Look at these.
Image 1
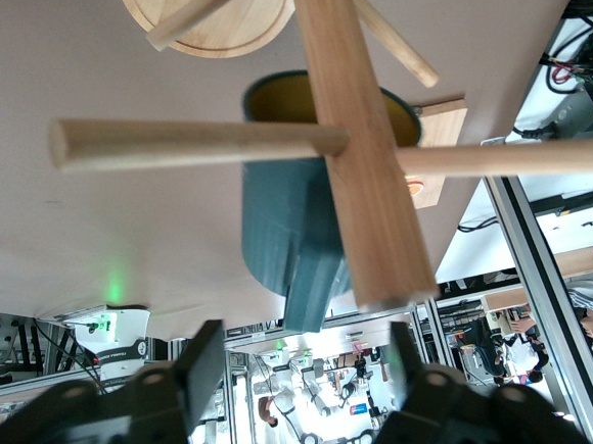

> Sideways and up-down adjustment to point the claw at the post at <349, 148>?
right: 16 mm, up: 83 mm
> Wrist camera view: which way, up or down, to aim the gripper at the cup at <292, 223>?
up
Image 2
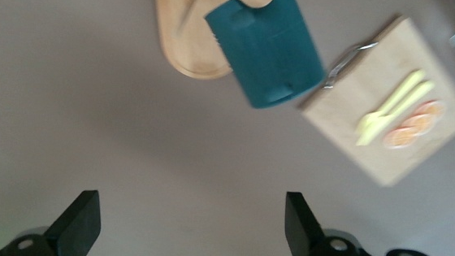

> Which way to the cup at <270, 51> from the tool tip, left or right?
right
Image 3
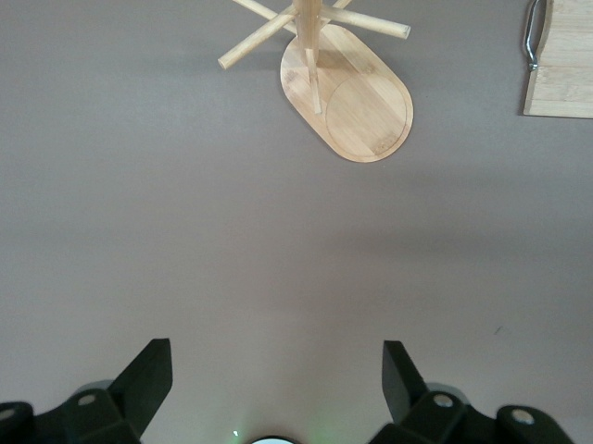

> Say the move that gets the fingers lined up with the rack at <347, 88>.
right: 80 mm, up: 230 mm
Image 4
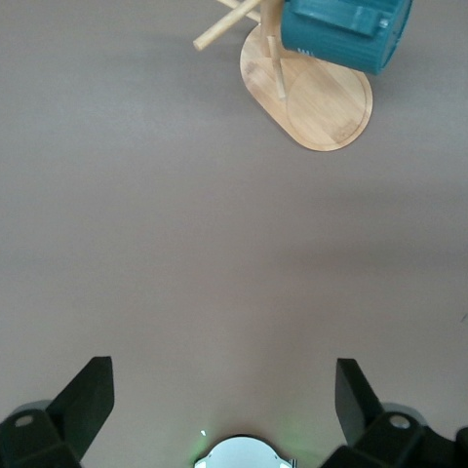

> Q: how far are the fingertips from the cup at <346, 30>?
292 mm
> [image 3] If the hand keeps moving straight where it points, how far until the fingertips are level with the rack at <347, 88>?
378 mm
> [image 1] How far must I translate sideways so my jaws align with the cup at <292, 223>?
left: 4 mm
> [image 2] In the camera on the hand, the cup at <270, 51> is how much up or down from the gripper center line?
up: 85 mm
